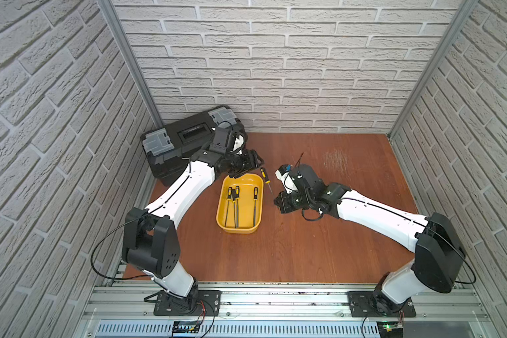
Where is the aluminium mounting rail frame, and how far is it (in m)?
(250, 301), 0.772 m
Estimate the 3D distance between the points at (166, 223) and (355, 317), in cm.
65.1
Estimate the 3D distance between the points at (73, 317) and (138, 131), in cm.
66.5
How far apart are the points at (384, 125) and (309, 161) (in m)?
0.451
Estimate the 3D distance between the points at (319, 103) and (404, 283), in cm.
79.6
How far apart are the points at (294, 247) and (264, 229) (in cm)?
12.8
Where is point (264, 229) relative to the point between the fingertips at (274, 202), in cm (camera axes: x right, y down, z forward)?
-3.4, 11.8, 8.4
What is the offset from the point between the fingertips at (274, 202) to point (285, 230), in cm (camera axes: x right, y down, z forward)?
4.6, 12.3, 8.5
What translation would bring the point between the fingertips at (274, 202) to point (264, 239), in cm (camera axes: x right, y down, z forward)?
-3.2, 15.0, 6.0
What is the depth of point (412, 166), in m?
1.110
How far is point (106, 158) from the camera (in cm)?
82.3
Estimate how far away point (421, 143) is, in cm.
104.8
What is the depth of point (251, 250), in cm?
87.2
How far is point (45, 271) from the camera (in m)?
0.603
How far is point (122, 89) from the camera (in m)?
0.919
